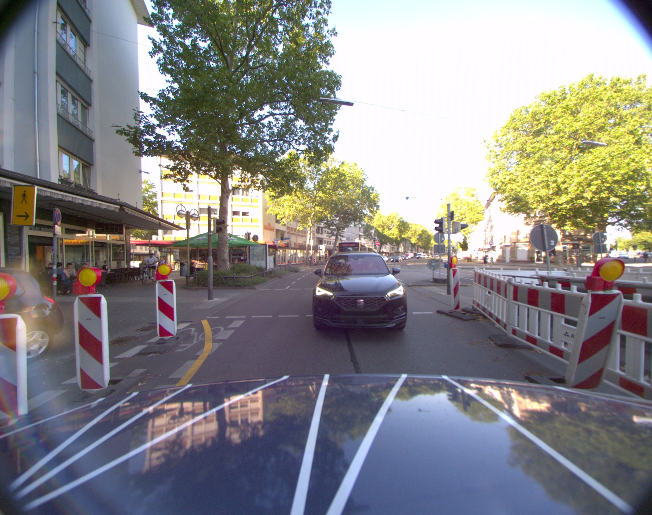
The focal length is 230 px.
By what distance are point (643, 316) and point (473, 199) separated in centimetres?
5801

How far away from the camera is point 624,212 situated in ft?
99.1

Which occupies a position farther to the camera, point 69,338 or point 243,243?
point 243,243

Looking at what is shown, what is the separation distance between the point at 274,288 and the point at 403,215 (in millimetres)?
73049

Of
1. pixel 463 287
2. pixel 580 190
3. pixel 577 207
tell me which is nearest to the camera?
pixel 463 287

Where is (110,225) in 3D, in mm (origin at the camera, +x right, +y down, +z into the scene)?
(-11729, -1858, 12399)

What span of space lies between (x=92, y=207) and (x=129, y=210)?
1.56 meters

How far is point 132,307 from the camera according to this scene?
770 centimetres

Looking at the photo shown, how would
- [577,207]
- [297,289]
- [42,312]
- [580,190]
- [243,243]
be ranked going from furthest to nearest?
[577,207], [580,190], [243,243], [297,289], [42,312]

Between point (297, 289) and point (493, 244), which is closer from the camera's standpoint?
point (297, 289)

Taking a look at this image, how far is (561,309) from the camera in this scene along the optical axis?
2.78 metres

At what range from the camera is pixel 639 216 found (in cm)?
2940

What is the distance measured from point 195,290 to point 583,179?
1331 inches

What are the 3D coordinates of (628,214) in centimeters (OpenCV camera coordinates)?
(3938, -591, 2994)

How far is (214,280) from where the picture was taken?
10.9 meters

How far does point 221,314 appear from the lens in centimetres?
682

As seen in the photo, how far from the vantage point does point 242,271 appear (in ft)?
41.2

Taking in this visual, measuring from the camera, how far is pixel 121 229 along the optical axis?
12.6 metres

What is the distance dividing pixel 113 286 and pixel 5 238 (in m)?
5.40

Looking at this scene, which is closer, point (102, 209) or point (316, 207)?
point (102, 209)

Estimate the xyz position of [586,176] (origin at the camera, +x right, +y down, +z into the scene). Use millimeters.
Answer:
(24201, -7808, 21340)

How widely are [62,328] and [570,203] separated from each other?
3863 centimetres

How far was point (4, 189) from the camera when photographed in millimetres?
5823
